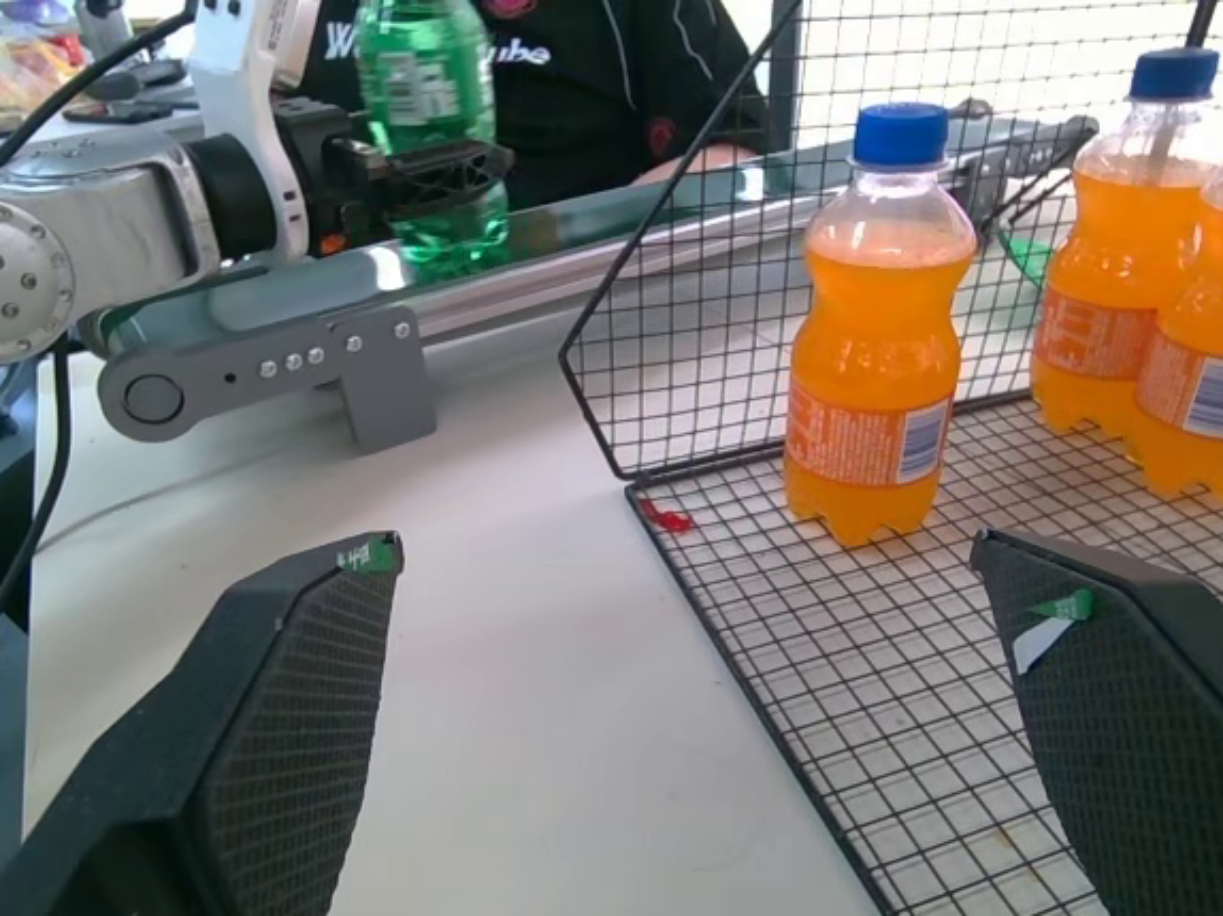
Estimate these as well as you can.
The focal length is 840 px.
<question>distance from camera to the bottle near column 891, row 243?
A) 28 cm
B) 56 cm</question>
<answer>A)</answer>
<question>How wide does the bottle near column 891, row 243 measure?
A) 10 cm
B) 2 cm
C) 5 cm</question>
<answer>C)</answer>
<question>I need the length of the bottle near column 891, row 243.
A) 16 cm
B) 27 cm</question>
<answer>A)</answer>
